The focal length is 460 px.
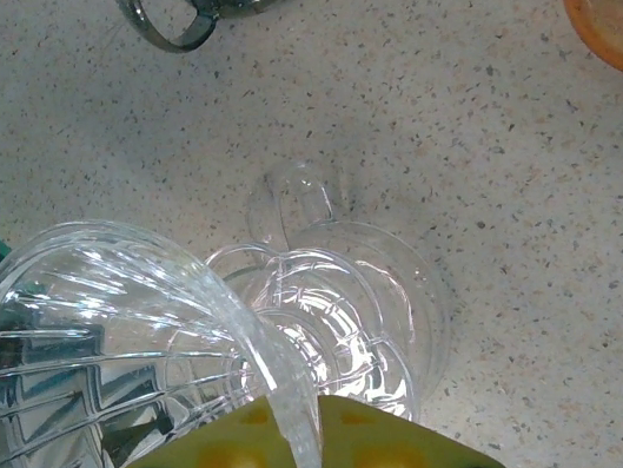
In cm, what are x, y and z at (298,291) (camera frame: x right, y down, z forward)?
(-0.7, 3.2, 25.6)

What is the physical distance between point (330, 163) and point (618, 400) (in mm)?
180

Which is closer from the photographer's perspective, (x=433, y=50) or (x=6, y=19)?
(x=433, y=50)

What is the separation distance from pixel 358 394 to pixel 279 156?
0.455 feet

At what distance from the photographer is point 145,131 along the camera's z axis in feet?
0.994

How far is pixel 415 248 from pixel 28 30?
32.5 centimetres

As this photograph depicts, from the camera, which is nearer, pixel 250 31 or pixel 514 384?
pixel 514 384

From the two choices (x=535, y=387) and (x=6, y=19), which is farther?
(x=6, y=19)

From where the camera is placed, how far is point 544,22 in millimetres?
216

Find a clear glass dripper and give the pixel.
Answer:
(104, 350)

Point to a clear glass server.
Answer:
(350, 302)

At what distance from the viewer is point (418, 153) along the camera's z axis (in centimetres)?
23.9

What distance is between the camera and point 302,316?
250mm

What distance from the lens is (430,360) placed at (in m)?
0.238

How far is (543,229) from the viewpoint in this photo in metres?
0.218

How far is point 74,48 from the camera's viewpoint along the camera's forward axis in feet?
1.066

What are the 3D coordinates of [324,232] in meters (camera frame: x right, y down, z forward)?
(0.007, -0.001, 0.258)

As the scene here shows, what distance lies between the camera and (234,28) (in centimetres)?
27.7

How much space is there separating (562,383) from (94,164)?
12.33 inches
